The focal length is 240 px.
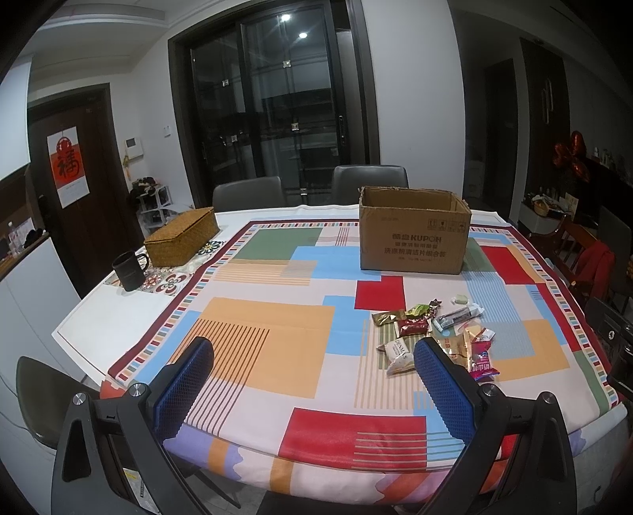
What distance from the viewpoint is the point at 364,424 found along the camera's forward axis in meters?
0.250

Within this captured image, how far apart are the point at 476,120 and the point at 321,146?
275.7 cm

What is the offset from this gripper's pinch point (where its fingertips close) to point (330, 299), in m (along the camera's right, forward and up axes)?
(0.032, 0.332, -0.022)

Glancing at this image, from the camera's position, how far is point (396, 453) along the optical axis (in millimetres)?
207

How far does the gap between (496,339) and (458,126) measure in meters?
1.452

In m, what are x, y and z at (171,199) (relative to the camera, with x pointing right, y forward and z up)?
(-1.331, 1.942, 0.657)

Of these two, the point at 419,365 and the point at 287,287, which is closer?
the point at 419,365

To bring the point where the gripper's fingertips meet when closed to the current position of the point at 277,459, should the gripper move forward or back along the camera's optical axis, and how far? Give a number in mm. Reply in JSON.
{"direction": "forward", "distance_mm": 90}

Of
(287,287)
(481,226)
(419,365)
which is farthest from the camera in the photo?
(481,226)

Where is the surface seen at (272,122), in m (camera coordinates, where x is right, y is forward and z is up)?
(-0.297, 1.523, 1.070)

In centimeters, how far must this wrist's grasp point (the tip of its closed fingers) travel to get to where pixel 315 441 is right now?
20.0

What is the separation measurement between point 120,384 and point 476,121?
13.612 feet

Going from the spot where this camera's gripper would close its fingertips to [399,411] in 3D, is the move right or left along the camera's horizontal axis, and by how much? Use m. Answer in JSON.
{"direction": "right", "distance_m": 0.109}

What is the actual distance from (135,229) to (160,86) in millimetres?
1347

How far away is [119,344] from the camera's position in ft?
1.269

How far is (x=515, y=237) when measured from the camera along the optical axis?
583 millimetres

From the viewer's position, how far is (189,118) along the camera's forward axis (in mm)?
1563

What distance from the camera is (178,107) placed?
1440 mm

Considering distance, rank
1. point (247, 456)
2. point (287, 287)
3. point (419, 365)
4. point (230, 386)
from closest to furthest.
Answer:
point (419, 365), point (247, 456), point (230, 386), point (287, 287)

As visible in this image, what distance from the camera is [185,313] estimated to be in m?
0.466

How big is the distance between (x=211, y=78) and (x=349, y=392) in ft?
7.237

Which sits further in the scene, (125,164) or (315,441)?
(125,164)

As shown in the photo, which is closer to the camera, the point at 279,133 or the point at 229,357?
the point at 229,357

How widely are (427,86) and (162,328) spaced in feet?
5.657

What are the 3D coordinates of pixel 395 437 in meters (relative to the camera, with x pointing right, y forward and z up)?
(0.096, 0.226, -0.198)

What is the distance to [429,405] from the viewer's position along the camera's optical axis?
9.98 inches

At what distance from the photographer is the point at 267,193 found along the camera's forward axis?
1.044m
